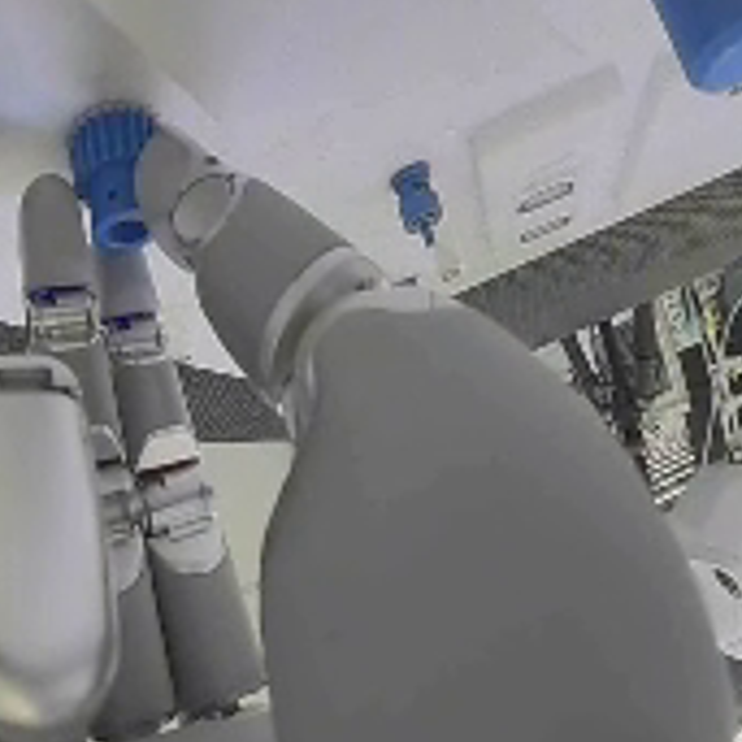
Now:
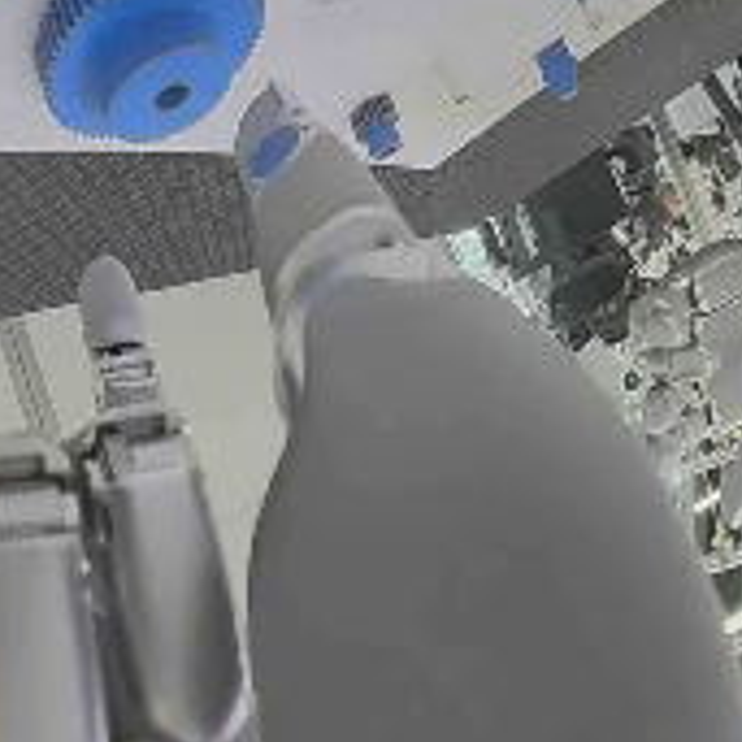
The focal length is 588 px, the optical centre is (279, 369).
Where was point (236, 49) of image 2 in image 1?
out of view
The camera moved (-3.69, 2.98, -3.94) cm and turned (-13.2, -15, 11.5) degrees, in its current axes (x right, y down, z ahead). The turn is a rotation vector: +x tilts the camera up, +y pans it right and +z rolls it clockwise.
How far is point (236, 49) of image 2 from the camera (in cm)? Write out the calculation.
Same point in image 1: out of view, so can't triangulate
Depth by eye ≈ 15.1 cm
